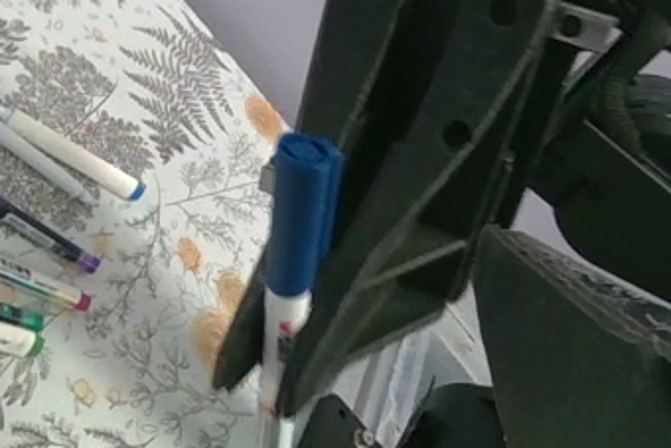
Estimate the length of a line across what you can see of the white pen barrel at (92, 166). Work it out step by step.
Physical span ≈ 9.0 cm
Edges: (6, 118), (140, 194)
Apparent span = √((140 - 6)² + (194 - 118)²) = 154 px
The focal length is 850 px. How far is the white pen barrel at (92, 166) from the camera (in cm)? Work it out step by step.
Depth = focal length × physical span / apparent span = 850 × 9.0 / 154 = 49.7 cm
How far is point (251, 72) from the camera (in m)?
0.700
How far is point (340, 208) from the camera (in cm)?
22.4
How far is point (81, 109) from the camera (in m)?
0.522
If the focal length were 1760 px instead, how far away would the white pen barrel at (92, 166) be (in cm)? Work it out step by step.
Depth = focal length × physical span / apparent span = 1760 × 9.0 / 154 = 102.9 cm
